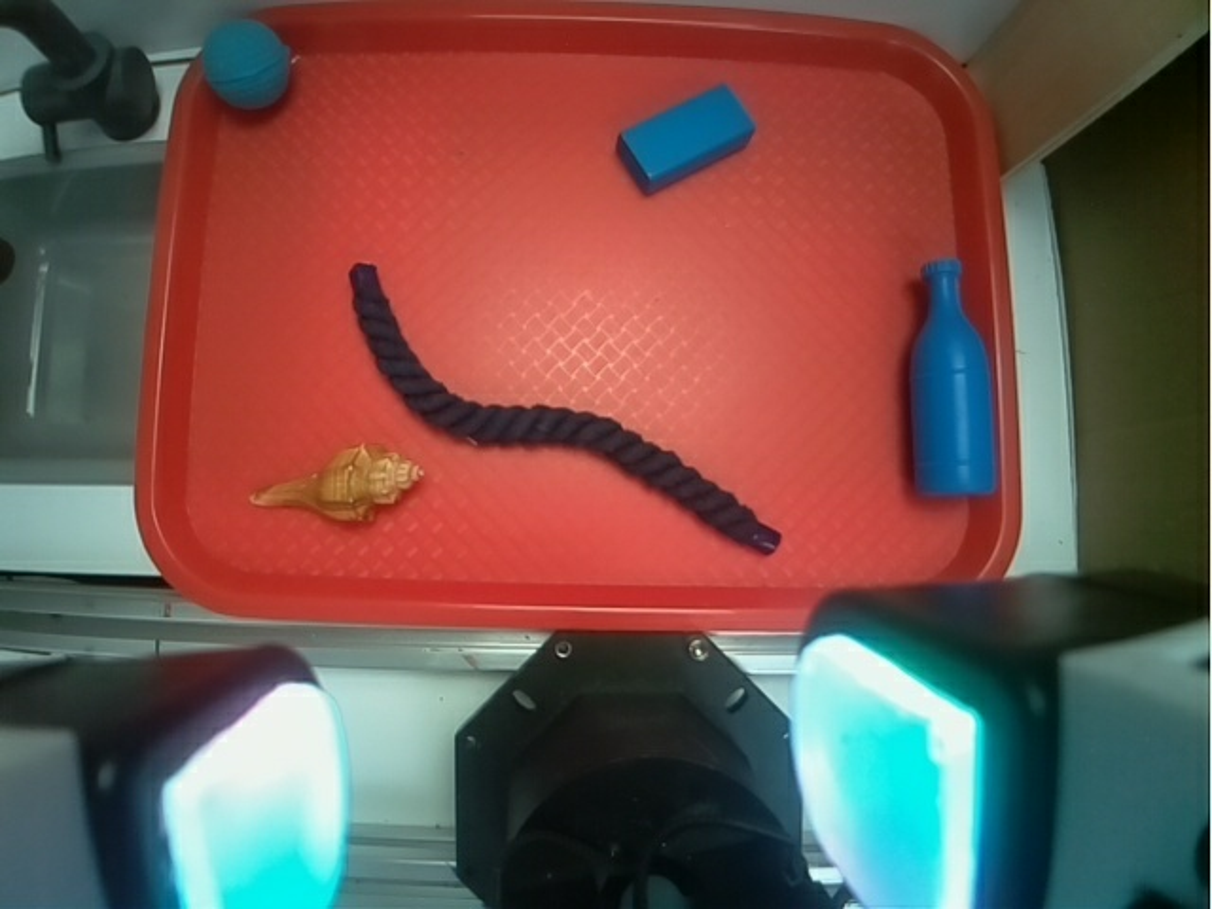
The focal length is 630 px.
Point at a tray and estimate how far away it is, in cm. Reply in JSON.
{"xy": [567, 171], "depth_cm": 30.0}
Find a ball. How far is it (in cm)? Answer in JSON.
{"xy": [249, 63], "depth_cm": 27.6}
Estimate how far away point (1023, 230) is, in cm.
30.1
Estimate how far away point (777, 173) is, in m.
0.300
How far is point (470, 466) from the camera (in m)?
0.287
